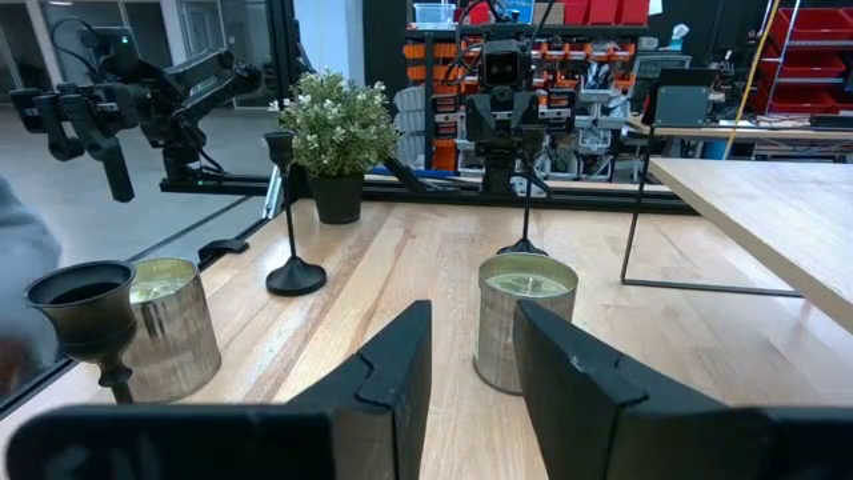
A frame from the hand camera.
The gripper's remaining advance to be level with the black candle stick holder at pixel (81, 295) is 4.3 centimeters.
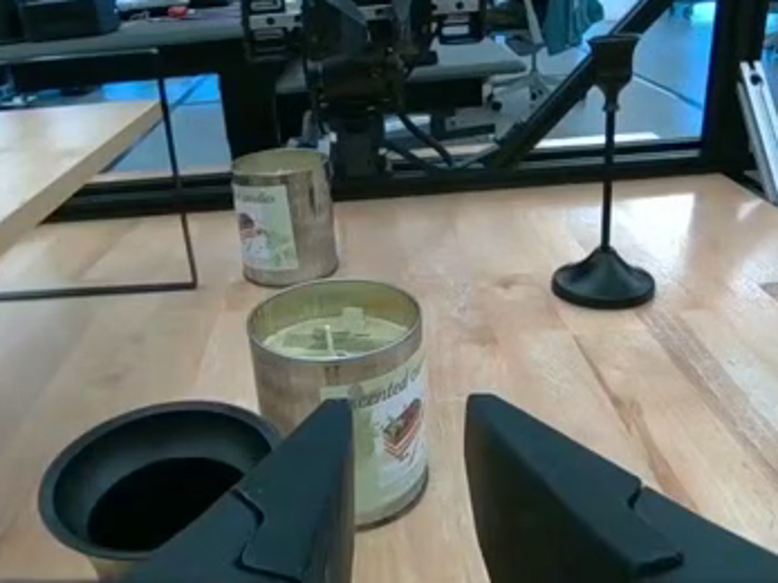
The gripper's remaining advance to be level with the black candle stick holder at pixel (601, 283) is 36.8 centimeters.
